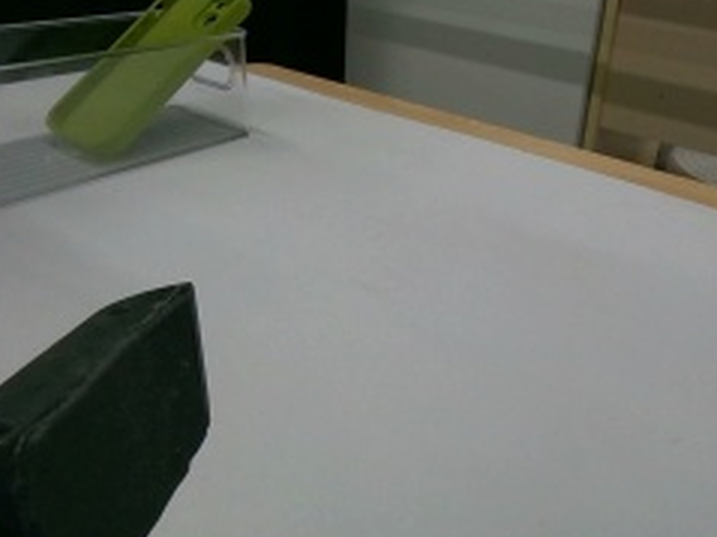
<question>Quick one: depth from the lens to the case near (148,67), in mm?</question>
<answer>425 mm.</answer>
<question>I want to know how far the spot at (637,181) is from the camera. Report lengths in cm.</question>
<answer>48.2 cm.</answer>
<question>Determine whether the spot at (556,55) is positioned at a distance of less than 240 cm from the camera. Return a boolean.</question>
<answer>True</answer>
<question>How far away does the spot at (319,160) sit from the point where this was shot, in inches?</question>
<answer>17.8 in.</answer>
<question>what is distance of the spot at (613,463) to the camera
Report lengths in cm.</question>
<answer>21.2 cm.</answer>
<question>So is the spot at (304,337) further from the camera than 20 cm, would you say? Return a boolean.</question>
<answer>True</answer>
